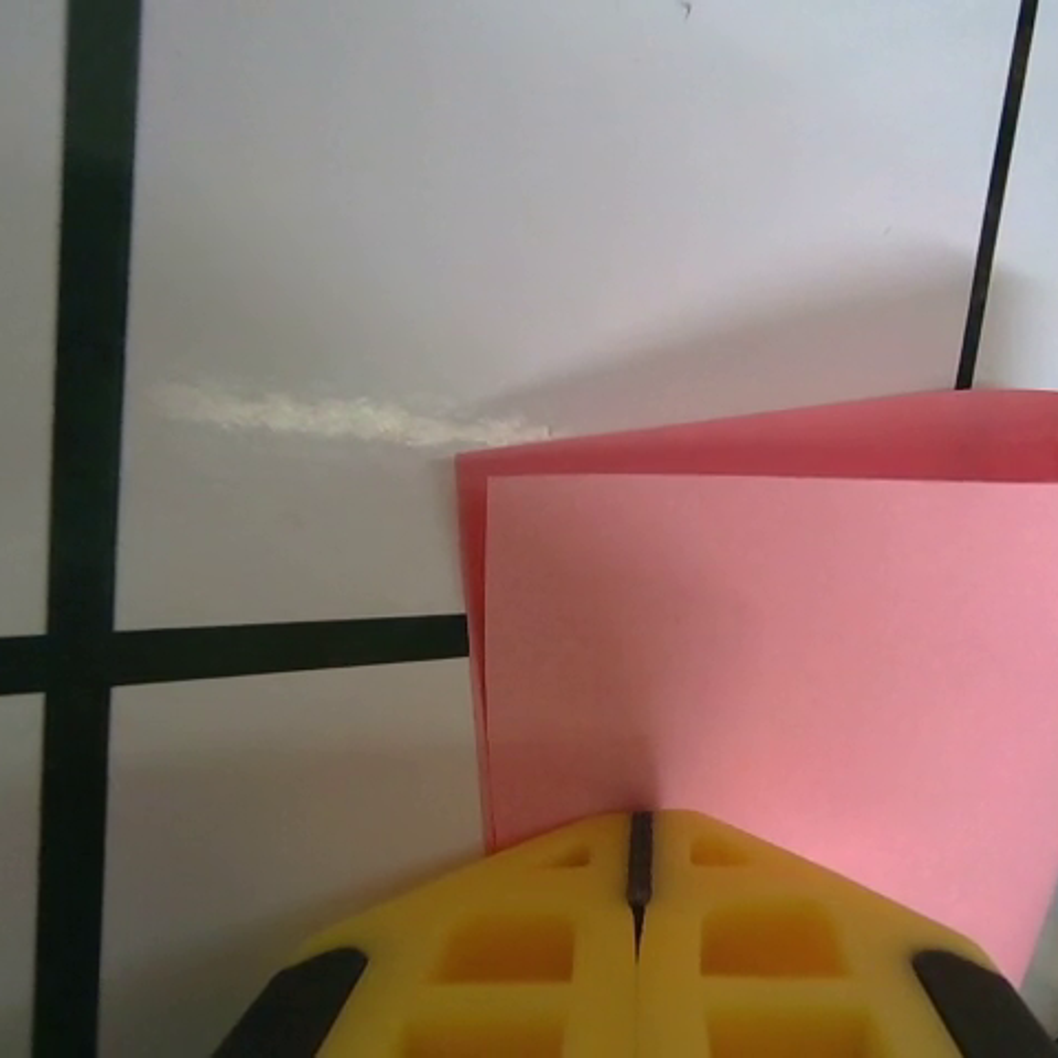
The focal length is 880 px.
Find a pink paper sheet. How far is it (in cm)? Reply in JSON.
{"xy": [840, 629], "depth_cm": 9.3}
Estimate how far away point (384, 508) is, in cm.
7.0
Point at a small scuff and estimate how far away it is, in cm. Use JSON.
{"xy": [272, 413], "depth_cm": 6.3}
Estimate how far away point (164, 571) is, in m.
0.061
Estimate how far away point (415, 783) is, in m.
0.077
